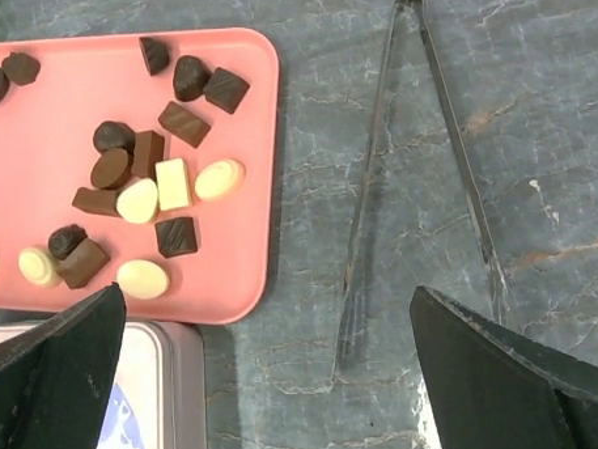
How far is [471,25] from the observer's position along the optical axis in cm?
37.0

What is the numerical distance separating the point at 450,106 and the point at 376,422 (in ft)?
0.723

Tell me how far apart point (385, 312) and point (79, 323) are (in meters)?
0.258

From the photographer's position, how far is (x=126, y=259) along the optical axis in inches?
14.86

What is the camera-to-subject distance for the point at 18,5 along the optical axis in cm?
43.7

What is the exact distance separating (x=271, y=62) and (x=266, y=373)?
227 mm

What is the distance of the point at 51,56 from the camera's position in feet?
1.374

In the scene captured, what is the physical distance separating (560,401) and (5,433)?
8.7cm

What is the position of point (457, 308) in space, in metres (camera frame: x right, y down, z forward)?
(0.038, 0.020, 0.125)

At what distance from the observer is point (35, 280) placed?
37.7cm

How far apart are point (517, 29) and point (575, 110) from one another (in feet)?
0.230

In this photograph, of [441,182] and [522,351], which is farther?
[441,182]

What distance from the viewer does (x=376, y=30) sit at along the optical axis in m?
0.381

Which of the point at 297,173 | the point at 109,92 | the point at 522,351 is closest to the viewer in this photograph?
the point at 522,351

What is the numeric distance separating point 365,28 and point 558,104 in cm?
14.4

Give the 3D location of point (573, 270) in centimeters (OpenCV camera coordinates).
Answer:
(17.5, 2.9, 33.2)

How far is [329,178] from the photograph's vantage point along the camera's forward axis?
1.205 ft

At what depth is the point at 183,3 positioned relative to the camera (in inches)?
16.18

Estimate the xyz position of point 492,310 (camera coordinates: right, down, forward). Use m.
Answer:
(0.125, 0.056, 0.336)

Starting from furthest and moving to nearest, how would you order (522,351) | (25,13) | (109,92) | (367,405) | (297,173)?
(25,13) → (109,92) → (297,173) → (367,405) → (522,351)

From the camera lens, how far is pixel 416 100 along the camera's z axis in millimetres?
367

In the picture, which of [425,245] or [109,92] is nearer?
[425,245]

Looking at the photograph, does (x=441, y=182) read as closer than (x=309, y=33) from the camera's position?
Yes
